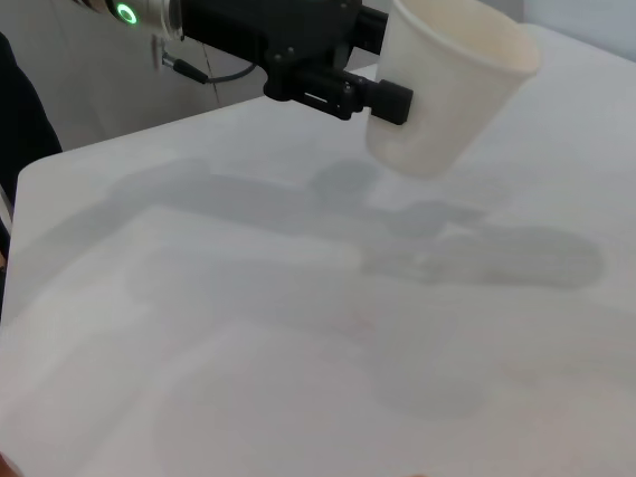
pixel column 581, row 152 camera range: 53.2 centimetres
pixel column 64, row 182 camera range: 61.6 centimetres
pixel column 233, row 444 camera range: 34.6 centimetres
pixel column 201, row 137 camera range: 65.5 centimetres
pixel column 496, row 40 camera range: 37.9 centimetres
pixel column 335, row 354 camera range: 38.7 centimetres
